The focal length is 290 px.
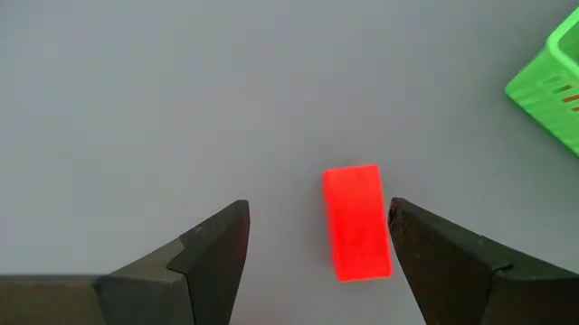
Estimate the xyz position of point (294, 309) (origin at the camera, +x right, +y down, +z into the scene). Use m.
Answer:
(0.002, 0.091, 0.184)

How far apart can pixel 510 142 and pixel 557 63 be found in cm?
6.7

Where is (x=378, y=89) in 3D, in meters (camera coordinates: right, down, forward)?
(0.060, -0.052, 0.202)

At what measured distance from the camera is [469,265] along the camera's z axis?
63 mm

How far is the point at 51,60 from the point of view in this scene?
0.671 feet

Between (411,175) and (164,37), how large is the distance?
0.647 ft

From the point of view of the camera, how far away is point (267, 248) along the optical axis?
0.188 meters

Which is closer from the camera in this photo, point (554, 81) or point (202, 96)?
point (554, 81)

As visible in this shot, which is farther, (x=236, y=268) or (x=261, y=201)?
(x=261, y=201)

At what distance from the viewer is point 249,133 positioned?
7.81 inches

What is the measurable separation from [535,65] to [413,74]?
67mm

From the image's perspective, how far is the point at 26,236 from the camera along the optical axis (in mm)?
189

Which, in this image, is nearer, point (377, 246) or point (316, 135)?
point (377, 246)

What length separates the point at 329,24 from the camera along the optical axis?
0.684ft

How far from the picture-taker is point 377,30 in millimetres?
208

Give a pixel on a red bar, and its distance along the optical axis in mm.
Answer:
[356,222], 158 mm

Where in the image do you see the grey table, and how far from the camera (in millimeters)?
[181,107], 201 millimeters

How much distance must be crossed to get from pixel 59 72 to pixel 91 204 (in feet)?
0.319

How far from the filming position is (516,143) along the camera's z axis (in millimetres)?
197
